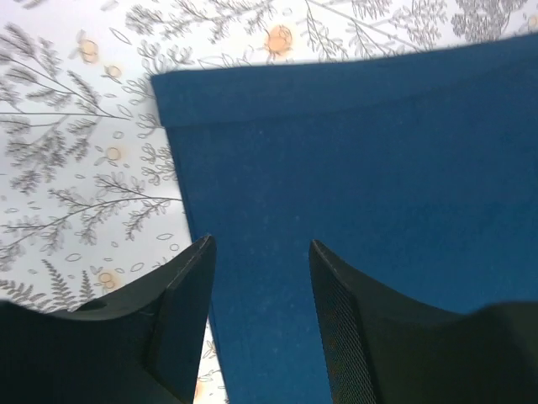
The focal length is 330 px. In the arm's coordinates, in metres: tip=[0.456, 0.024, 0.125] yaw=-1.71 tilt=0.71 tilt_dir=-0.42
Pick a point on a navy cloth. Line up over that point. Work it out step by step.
Navy cloth: pixel (398, 160)
Spot straight below the gripper: (227, 200)
Error right in the picture ≈ 0.144 m
Error up in the picture ≈ 0.030 m
Picture right, in the arm's axes = (cos(yaw), sin(yaw)) = (cos(-1.71), sin(-1.71)) = (-0.139, -0.990)
Picture up, in the arm's axes = (-sin(yaw), cos(yaw)) = (0.990, -0.139)
Move = error right * picture right + error up * picture up = 0.144 * (-0.139, -0.990) + 0.030 * (0.990, -0.139) = (0.010, -0.147) m
New position = tip + move = (0.456, 0.024) + (0.010, -0.147) = (0.466, -0.123) m
Length of the move = sqrt(0.010^2 + (-0.147)^2) = 0.147 m
Lined up already (within 0.02 m)? 0.147 >= 0.02, so no
